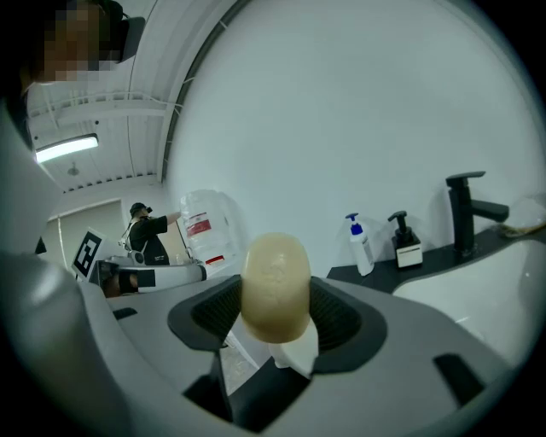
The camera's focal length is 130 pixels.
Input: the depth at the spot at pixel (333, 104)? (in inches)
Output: About 11.7 in.
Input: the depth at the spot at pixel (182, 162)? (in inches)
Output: About 50.7 in.
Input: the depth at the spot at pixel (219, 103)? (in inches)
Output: About 25.0 in.
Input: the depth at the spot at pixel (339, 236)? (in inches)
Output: About 15.5 in.
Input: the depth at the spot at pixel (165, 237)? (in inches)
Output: About 79.0 in.
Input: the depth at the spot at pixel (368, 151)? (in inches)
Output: About 11.1 in.
